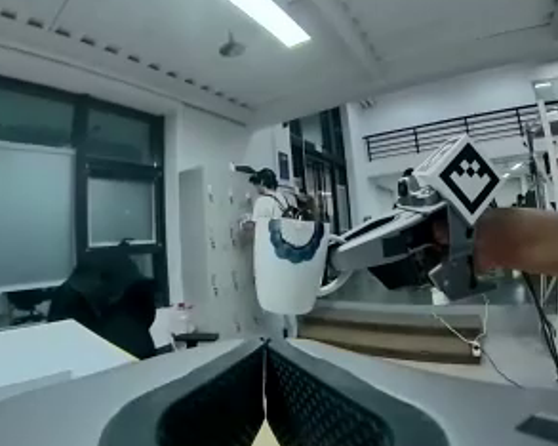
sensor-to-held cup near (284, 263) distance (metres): 0.29
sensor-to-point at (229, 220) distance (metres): 3.03
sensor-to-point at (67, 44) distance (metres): 1.91
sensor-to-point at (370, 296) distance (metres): 3.71
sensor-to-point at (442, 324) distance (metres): 2.70
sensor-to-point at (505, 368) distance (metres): 1.90
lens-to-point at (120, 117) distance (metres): 2.87
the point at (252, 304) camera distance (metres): 3.26
